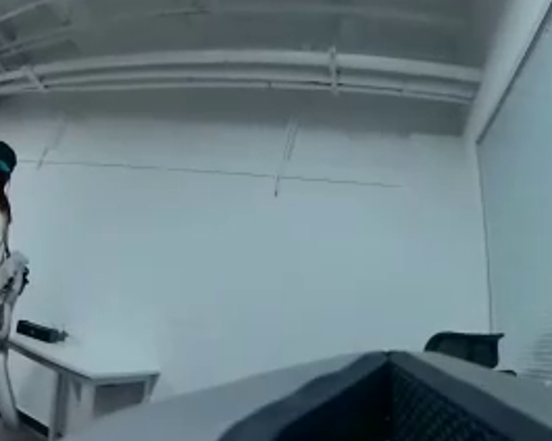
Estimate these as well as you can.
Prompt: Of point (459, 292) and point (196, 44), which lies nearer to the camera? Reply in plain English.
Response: Point (459, 292), by the look of it.

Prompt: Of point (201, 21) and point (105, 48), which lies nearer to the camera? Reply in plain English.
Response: Point (201, 21), by the look of it.

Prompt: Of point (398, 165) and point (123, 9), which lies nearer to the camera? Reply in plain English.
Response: Point (398, 165), by the look of it.

